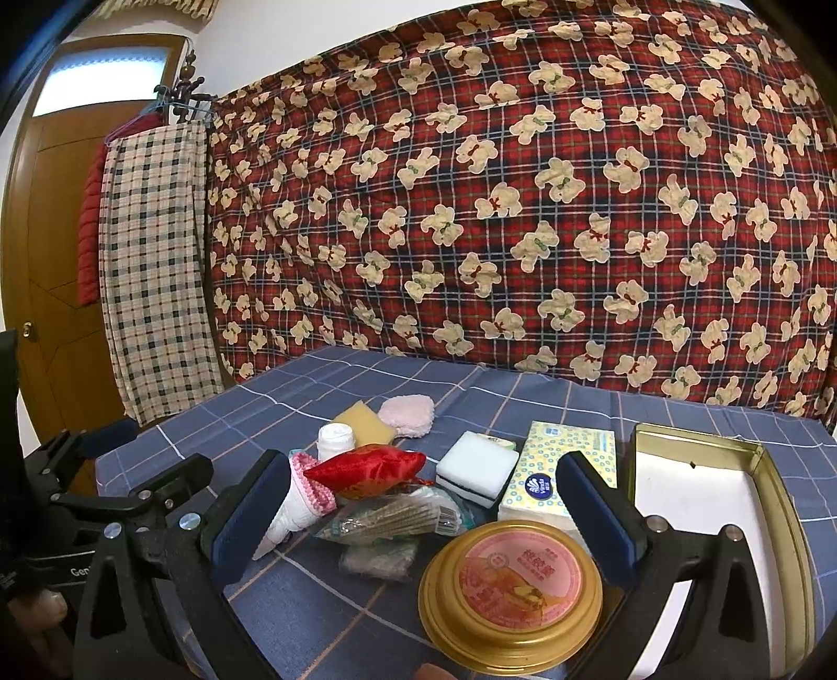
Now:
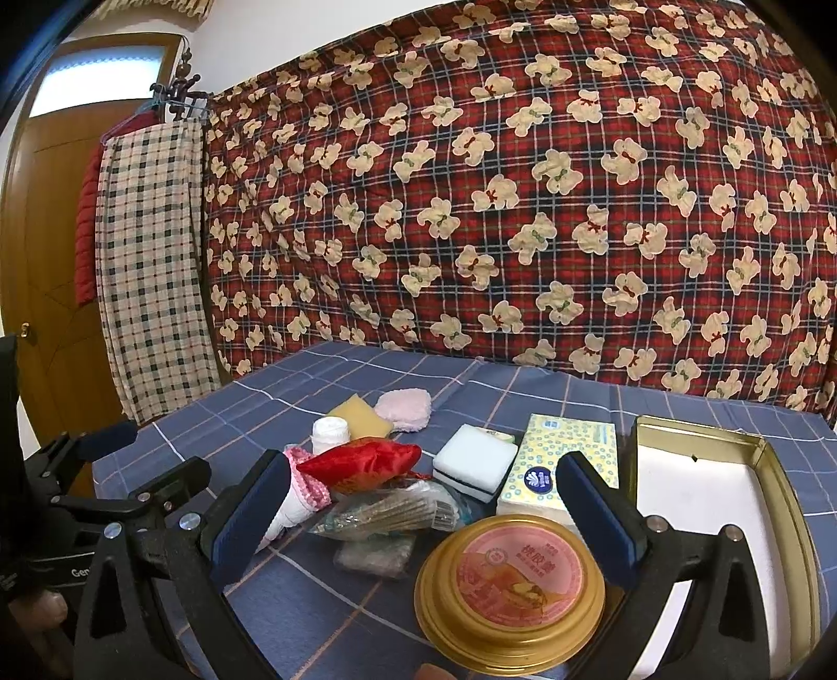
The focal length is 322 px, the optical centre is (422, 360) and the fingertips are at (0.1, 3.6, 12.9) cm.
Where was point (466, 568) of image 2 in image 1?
[469, 571]
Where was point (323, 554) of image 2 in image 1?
[328, 557]
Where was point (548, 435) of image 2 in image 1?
[549, 443]
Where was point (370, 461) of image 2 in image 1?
[376, 468]
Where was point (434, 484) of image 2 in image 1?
[438, 489]
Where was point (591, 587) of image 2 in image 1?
[589, 590]
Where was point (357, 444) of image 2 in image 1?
[362, 451]
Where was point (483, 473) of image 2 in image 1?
[485, 479]
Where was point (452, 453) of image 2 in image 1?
[455, 459]
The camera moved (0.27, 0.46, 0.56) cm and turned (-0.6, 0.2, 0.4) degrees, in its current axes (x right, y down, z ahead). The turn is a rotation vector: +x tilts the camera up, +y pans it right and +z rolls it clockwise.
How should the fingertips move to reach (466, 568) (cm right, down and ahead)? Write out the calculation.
Same point in image 1: (469, 571)
Lens distortion: too large to triangulate
Estimated depth ≈ 15.6 cm
Right of the camera ≈ 2.6 cm
Down from the camera ≈ 12.0 cm
Offset = (right, down, depth) − fingertips = (2.6, 12.0, 15.6) − (0.1, 3.6, 12.9) = (2.5, 8.4, 2.7) cm
If I closed now, would that point be between the fingertips? no
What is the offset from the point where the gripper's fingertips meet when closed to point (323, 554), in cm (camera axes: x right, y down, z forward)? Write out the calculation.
Same point in image 1: (328, 557)
Lens distortion: too large to triangulate
Estimated depth ≈ 21.4 cm
Right of the camera ≈ -7.9 cm
Down from the camera ≈ 15.4 cm
Offset = (right, down, depth) − fingertips = (-7.9, 15.4, 21.4) − (0.1, 3.6, 12.9) = (-8.0, 11.8, 8.5) cm
If I closed now, would that point be between the fingertips? no
